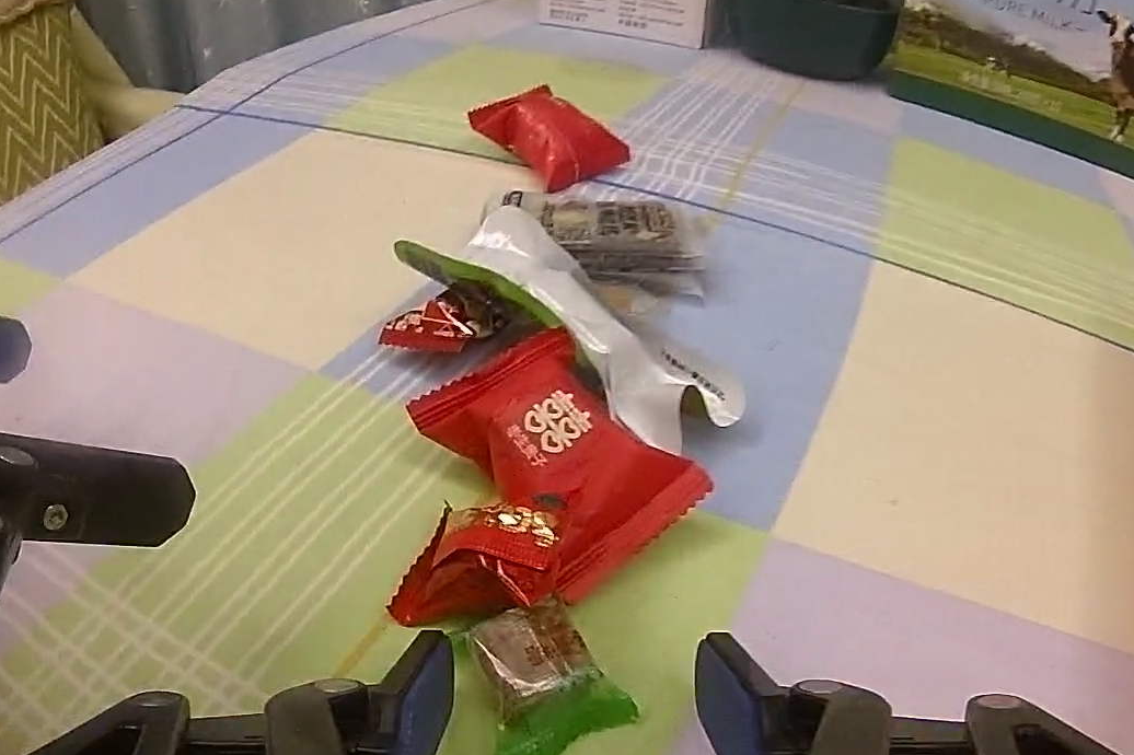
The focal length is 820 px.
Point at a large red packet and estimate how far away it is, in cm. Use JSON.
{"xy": [547, 441], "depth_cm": 19.7}
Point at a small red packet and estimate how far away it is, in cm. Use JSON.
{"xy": [565, 144], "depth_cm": 35.2}
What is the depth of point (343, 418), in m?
0.238
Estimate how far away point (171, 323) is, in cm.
27.1
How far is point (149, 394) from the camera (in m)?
0.242
